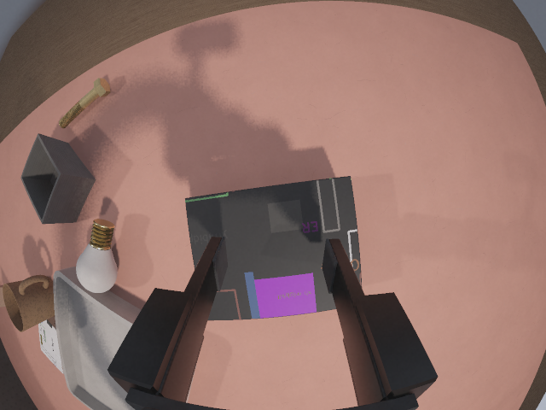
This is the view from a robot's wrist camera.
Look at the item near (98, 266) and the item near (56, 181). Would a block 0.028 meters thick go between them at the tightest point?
Yep.
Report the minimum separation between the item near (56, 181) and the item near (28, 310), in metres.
About 0.094 meters.
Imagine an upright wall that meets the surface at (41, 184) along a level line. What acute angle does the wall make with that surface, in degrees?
About 1 degree.
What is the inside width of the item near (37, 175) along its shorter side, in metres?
About 0.062 meters.
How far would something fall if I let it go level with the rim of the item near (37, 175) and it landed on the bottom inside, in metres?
About 0.055 meters.
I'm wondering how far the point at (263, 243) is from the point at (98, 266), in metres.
About 0.173 meters.
